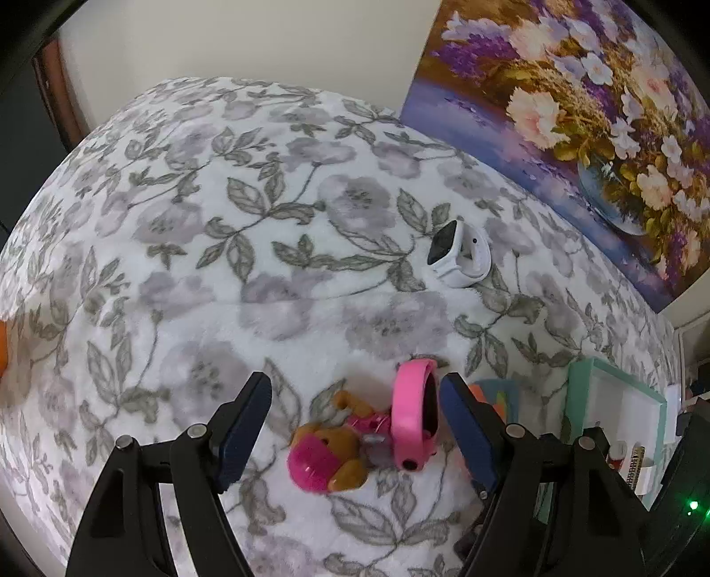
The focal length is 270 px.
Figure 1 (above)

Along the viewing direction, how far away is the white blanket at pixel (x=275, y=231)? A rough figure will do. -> 0.20 metres
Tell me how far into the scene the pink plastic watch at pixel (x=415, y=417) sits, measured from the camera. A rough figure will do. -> 0.12 metres
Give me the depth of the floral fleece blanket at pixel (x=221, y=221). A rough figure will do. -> 0.19 metres
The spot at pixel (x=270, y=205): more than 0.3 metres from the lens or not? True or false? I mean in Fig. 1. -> false
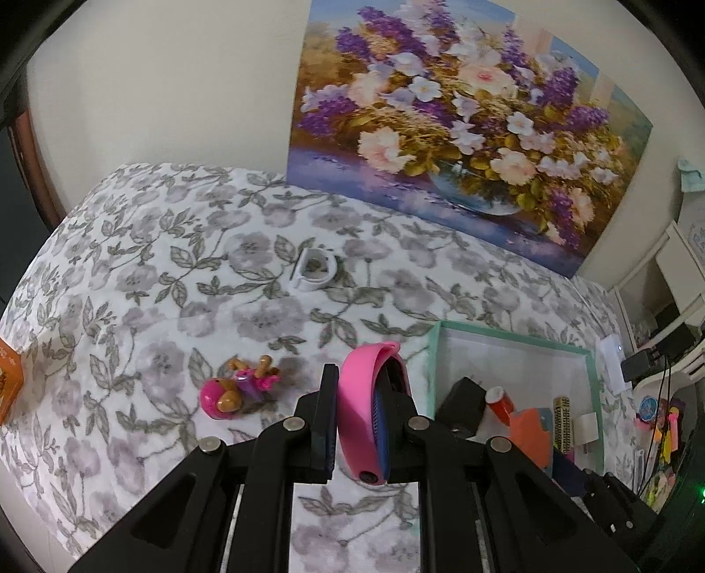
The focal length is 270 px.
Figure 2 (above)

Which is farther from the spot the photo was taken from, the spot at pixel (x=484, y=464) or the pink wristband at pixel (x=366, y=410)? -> the pink wristband at pixel (x=366, y=410)
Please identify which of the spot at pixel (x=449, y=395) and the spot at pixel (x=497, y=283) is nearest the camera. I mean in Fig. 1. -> the spot at pixel (x=449, y=395)
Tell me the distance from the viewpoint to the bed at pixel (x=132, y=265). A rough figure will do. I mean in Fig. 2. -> 0.29 metres
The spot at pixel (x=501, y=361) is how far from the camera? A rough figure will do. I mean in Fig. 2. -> 0.30 metres
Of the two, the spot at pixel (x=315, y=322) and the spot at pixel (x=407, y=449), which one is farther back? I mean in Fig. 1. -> the spot at pixel (x=315, y=322)
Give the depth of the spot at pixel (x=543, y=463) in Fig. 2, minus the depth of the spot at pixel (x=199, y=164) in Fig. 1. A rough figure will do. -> -0.09 metres
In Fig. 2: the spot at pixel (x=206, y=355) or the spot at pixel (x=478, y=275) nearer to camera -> the spot at pixel (x=206, y=355)
